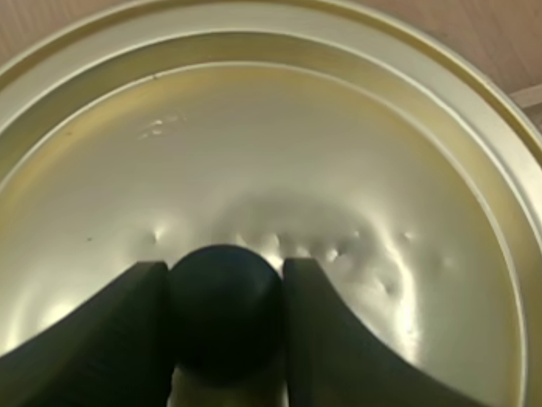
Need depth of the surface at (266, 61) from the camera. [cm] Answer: 15 cm
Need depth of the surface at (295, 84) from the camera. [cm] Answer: 15 cm
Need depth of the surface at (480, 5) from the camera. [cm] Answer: 29 cm
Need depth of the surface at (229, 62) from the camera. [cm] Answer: 16 cm
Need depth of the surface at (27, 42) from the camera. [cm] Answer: 29 cm
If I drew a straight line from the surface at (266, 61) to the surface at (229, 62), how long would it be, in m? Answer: 0.01 m
